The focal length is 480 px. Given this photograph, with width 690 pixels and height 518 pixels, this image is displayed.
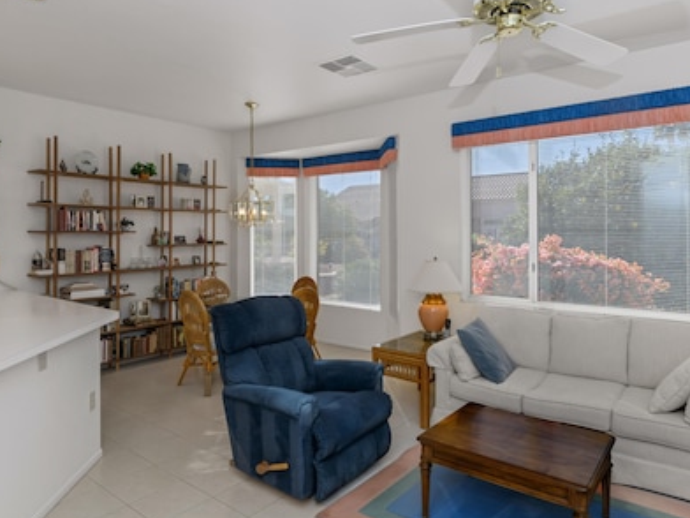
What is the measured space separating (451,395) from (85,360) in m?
2.47

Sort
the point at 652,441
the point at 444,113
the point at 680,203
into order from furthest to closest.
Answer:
the point at 444,113 > the point at 680,203 > the point at 652,441

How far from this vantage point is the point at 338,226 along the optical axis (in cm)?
618

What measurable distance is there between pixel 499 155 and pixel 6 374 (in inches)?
150

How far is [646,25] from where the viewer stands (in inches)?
116

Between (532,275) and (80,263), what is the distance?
4.58m

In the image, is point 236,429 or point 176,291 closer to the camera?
point 236,429

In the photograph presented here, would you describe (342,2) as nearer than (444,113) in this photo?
Yes

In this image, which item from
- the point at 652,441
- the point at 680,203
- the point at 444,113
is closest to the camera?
the point at 652,441

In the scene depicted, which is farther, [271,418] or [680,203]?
[680,203]

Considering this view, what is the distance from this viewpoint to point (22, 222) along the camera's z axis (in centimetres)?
508

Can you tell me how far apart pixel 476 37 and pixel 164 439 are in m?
3.62

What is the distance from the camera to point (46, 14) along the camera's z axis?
3137 mm

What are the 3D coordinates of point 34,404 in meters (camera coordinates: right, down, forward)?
(-1.61, 0.76, 2.64)

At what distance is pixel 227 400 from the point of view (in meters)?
2.92

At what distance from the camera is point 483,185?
4336mm

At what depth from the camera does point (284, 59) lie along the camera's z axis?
377 centimetres

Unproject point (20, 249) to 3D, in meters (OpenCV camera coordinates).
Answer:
(-3.23, -0.10, 5.08)

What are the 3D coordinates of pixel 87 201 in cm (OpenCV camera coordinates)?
(-275, -62, 537)

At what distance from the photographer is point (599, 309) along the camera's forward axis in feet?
12.1

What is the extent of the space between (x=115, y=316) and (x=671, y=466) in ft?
11.4

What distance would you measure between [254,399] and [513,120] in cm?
303

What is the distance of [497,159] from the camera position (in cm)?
423
